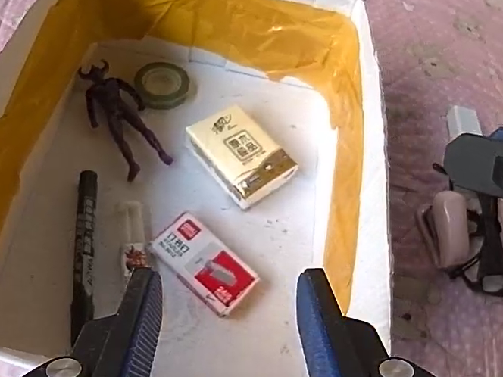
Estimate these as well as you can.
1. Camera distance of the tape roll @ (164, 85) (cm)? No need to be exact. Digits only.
40
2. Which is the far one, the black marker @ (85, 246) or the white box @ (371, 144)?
black marker
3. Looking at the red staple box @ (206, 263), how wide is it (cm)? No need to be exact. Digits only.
4
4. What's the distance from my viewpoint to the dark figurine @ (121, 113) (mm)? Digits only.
369
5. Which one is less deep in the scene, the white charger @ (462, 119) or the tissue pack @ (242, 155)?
tissue pack
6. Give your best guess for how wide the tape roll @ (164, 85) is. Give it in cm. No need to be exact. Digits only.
5
